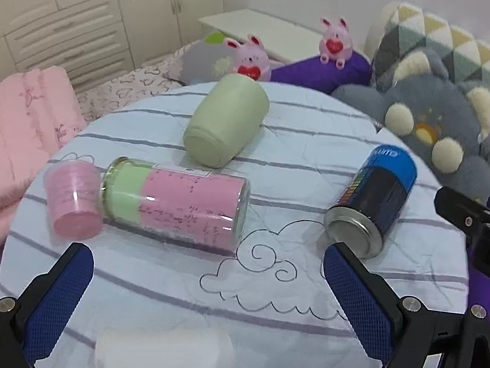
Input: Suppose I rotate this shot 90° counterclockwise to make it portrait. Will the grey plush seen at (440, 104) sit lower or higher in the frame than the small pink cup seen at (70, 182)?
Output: Higher.
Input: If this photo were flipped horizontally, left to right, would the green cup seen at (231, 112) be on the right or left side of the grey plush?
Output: Right.
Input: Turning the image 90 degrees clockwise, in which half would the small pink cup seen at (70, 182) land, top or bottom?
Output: Top.
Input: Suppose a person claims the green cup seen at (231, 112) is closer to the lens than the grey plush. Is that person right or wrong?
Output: Right.
